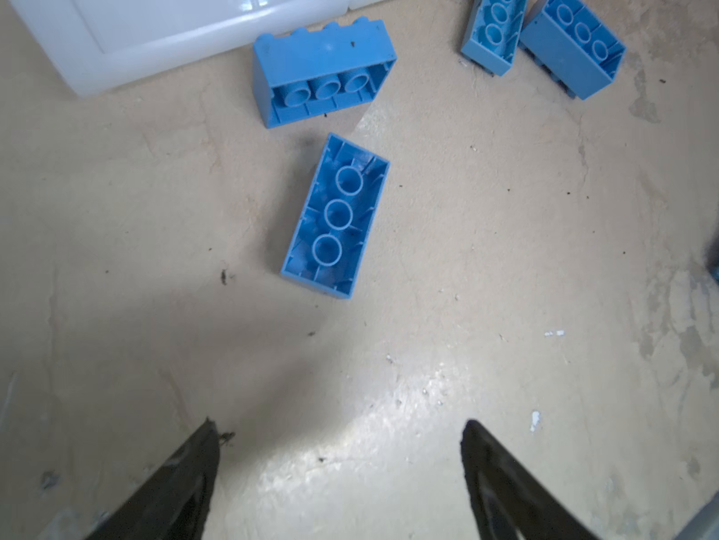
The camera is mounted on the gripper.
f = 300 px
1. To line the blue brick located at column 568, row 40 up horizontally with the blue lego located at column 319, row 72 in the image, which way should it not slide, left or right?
right
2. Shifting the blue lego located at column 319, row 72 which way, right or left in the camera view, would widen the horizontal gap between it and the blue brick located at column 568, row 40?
left
